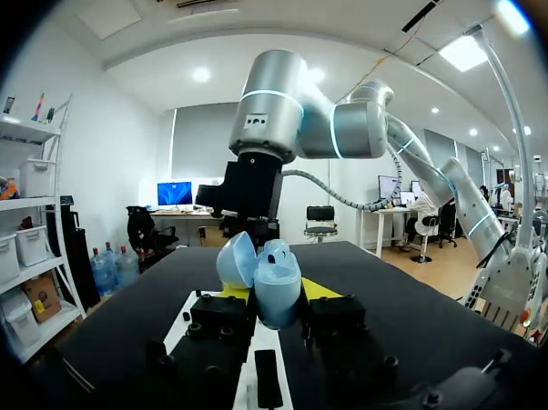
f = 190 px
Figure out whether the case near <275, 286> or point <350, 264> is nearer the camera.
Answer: the case near <275, 286>
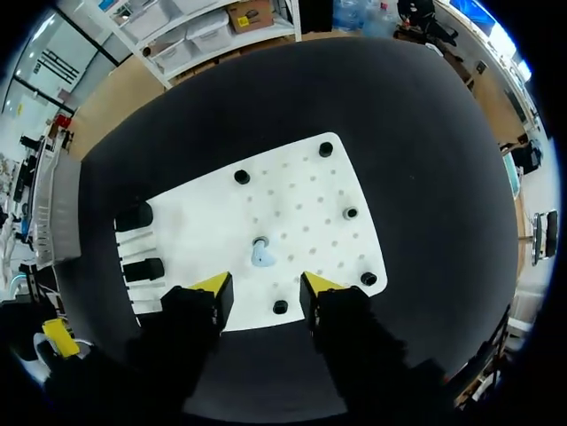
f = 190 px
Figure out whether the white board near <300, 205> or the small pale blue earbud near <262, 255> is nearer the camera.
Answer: the small pale blue earbud
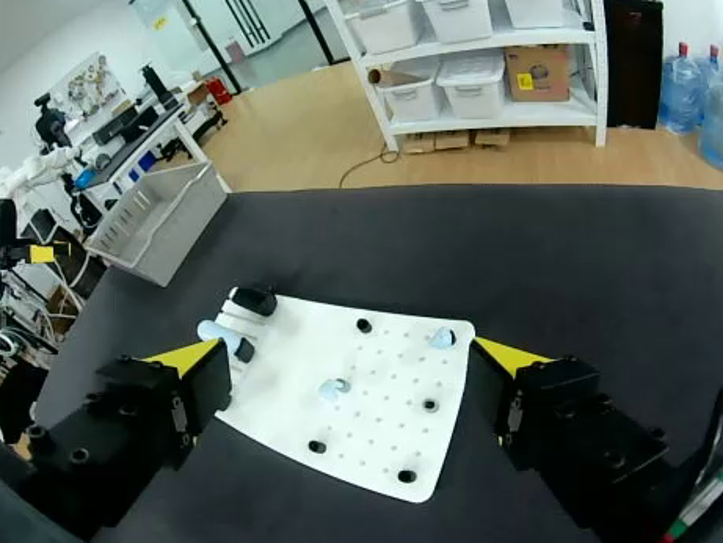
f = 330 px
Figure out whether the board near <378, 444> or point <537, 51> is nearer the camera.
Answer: the board near <378, 444>
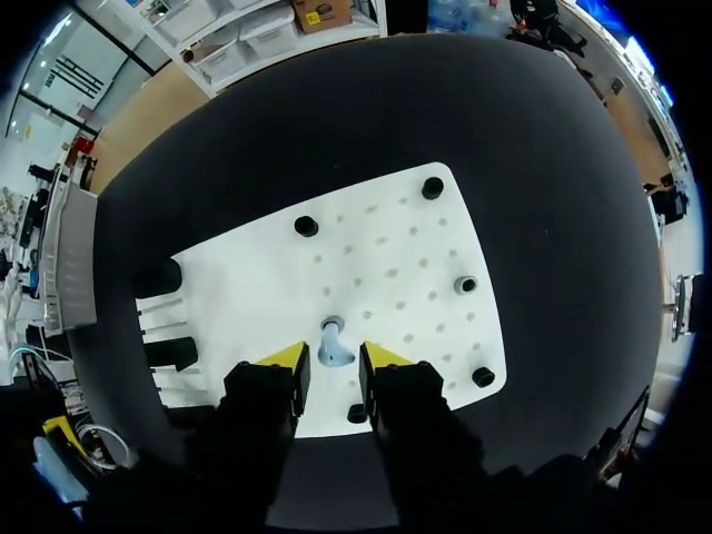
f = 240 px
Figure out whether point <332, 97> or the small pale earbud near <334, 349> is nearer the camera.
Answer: the small pale earbud near <334, 349>
